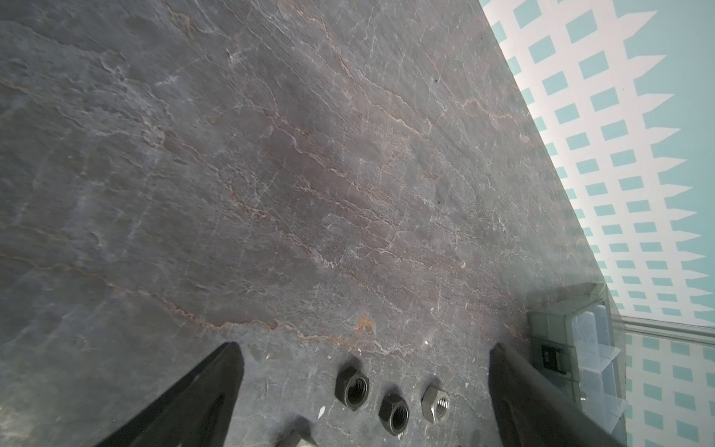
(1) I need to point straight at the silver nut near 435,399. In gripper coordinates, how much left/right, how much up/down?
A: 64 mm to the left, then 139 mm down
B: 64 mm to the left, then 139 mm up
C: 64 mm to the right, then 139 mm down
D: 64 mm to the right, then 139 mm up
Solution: C: 64 mm to the right, then 139 mm down
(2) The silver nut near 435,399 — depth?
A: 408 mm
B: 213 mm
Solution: B: 213 mm
